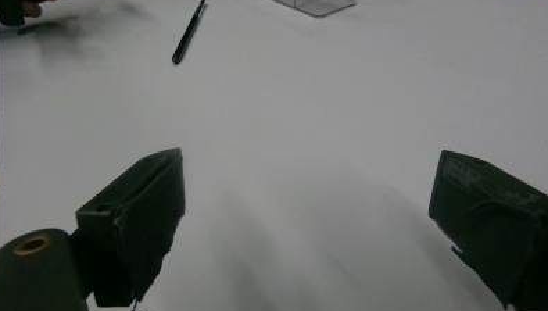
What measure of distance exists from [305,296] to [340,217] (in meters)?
0.04

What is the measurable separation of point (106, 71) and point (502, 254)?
320 millimetres

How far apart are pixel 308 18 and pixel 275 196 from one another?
23.7 cm

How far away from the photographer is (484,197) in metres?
0.07

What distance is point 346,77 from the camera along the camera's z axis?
0.24 metres

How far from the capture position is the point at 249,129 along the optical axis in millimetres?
207

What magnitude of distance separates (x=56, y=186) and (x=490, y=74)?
1.025ft

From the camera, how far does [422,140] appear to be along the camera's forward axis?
183 millimetres

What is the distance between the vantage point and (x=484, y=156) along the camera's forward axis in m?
0.17

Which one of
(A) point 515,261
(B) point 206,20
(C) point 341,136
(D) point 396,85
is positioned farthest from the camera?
(B) point 206,20

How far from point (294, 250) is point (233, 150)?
0.08 m

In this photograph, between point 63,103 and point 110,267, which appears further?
point 63,103

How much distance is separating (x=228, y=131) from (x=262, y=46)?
0.405ft

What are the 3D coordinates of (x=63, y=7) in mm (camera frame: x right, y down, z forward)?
(-303, -213, 430)

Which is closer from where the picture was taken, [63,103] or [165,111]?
[165,111]

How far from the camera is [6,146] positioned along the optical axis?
0.22 metres

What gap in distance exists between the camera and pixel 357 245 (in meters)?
0.14

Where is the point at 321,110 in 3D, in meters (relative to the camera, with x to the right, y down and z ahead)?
(0.034, -0.032, 0.214)

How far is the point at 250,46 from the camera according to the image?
0.962ft

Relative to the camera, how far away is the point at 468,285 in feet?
0.41

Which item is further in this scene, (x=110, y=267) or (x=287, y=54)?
(x=287, y=54)

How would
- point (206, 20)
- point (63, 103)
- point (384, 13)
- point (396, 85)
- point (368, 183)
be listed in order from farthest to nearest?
1. point (206, 20)
2. point (384, 13)
3. point (63, 103)
4. point (396, 85)
5. point (368, 183)

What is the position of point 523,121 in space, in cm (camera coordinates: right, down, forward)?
(15.7, -2.1, 18.6)
